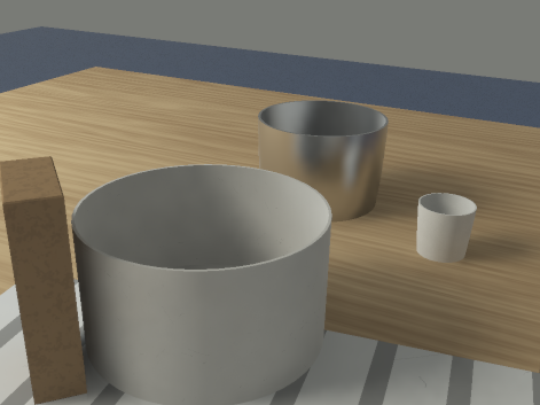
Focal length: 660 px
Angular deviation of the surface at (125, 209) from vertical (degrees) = 0
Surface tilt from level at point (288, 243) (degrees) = 90
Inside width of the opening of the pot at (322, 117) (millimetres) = 110
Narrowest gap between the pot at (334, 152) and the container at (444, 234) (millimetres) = 59
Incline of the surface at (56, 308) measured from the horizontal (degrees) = 90
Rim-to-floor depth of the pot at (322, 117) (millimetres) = 75
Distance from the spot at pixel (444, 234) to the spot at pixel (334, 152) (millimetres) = 111
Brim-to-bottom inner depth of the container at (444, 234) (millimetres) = 35
